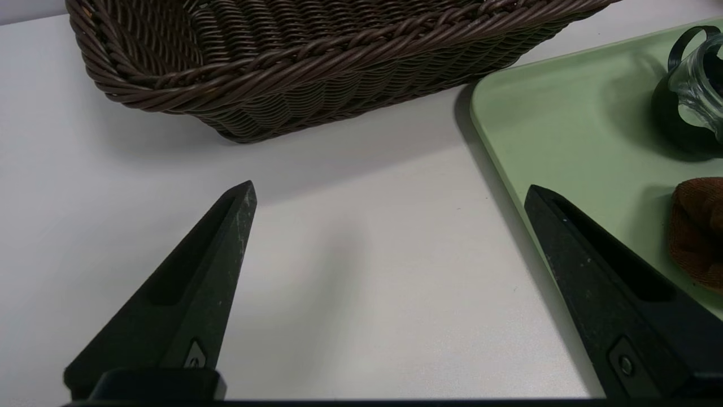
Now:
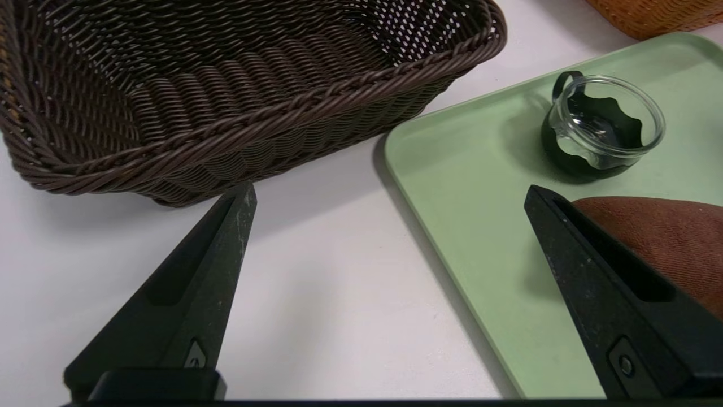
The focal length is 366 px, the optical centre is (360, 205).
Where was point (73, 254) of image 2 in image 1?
[132, 182]
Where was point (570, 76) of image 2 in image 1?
[703, 31]
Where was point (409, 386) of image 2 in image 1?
[481, 360]
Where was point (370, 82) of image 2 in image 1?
[488, 13]
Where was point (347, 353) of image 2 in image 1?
[416, 317]
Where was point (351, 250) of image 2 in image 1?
[425, 208]
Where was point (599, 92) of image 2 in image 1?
out of view
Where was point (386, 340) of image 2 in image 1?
[459, 309]
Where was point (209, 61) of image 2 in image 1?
out of view
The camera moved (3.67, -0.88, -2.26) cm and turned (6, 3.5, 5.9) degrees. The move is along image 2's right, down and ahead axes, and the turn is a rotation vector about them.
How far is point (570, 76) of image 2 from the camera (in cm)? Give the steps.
Match in image 1: (703, 31)
Lens distortion: small
Without the rotation = (703, 31) rotated by (-6, -3.5, -5.9) degrees = (634, 54)
Parallax in x = 634 − 570 = 64 px
Pixels from centre = 634 − 360 = 274 px
Depth = (focal length × move right − pixels from centre × move ahead) ÷ parallax = (366 × 3.67 − 274 × (-2.26)) ÷ 64 = (1343.22 − (-619.24)) ÷ 64 = 1962.46 ÷ 64 = 30.7 cm
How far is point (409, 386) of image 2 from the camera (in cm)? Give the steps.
Match in image 1: (481, 360)
Lens distortion: small
Without the rotation = (481, 360) rotated by (-6, -3.5, -5.9) degrees = (480, 391)
Parallax in x = 480 − 409 = 71 px
Pixels from centre = 480 − 360 = 120 px
Depth = (focal length × move right − pixels from centre × move ahead) ÷ parallax = (366 × 3.67 − 120 × (-2.26)) ÷ 71 = (1343.22 − (-271.2)) ÷ 71 = 1614.42 ÷ 71 = 22.7 cm
